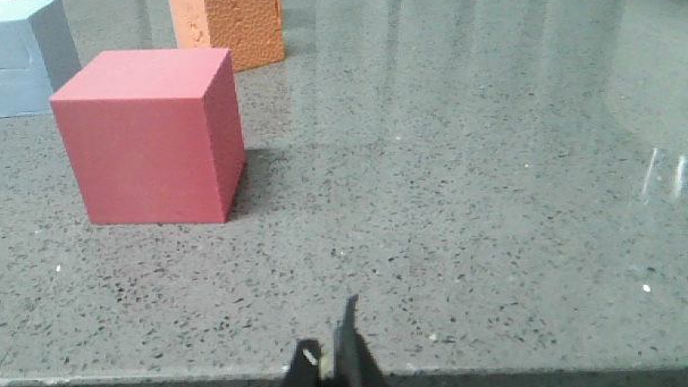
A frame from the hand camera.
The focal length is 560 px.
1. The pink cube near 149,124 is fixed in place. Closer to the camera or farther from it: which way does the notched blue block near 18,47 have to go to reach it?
closer
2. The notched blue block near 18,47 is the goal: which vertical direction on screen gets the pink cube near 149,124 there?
up
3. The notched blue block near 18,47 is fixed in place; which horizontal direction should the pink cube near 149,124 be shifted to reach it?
left
